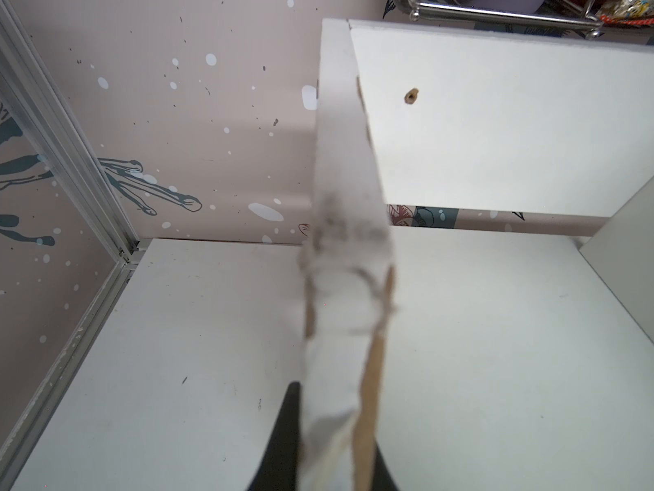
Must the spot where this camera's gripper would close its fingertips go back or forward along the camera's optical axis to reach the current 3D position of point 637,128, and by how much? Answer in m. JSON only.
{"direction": "forward", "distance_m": 0.052}

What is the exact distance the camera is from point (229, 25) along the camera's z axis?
0.320 meters

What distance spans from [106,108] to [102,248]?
23.2cm

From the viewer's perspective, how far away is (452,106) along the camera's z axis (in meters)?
0.145

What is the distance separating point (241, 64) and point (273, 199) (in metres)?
0.198

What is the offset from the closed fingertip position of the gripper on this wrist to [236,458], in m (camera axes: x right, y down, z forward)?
(-0.099, 0.172, 0.212)

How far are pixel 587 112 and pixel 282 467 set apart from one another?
196 millimetres

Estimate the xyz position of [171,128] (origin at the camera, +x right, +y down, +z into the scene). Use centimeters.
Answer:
(-22.7, -16.0, 39.7)

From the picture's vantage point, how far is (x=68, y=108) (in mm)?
370

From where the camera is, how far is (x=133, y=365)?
0.364m

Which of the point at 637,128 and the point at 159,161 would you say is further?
the point at 159,161

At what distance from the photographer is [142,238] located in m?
0.530

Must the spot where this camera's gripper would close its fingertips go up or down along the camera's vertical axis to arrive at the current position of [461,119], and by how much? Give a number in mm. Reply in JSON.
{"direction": "up", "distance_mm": 113}

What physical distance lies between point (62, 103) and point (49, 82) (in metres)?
0.026

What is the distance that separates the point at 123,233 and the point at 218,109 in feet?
0.969

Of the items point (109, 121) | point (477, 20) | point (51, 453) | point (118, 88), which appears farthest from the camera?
point (109, 121)

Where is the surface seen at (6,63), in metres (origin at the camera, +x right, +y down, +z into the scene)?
(-0.366, -0.195, 0.307)

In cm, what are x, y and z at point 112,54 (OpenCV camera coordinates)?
(-26.4, -22.0, 33.2)

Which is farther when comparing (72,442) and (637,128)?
(72,442)

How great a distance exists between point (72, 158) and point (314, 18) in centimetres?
38.8

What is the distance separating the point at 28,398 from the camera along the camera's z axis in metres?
0.367

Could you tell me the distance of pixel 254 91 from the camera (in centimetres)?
37.1

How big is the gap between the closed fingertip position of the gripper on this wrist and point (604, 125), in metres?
0.189

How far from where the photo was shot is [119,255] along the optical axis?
510 millimetres

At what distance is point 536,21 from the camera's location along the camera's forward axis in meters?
0.175

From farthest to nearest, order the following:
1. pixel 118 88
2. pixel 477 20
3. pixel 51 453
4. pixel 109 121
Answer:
1. pixel 109 121
2. pixel 118 88
3. pixel 51 453
4. pixel 477 20

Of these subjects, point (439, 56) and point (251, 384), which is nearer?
point (439, 56)
